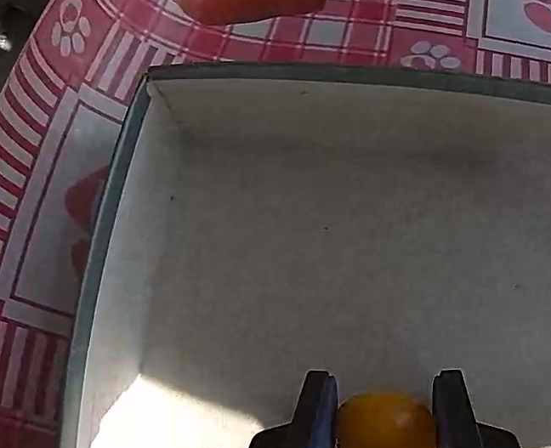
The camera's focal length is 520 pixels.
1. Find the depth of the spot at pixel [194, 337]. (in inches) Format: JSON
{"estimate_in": 5.7}
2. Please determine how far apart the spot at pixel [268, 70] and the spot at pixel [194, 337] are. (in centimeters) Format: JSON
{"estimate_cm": 7.4}
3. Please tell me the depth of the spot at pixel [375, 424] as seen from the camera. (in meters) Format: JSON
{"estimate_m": 0.107}
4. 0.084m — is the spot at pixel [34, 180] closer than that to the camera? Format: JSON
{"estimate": false}
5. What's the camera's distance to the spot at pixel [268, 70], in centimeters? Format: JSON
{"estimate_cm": 13.1}
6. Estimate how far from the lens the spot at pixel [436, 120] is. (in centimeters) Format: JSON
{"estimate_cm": 13.3}
